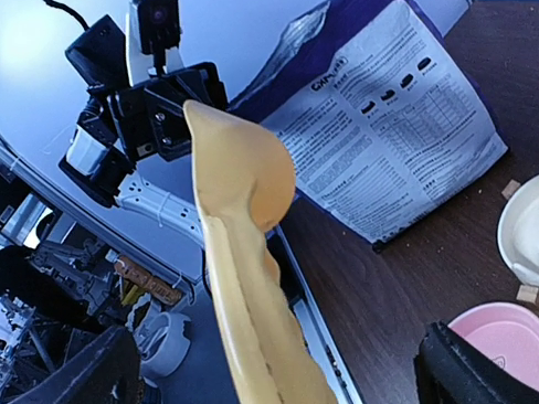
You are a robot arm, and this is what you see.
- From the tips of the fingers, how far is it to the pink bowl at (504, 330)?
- 12.6 inches
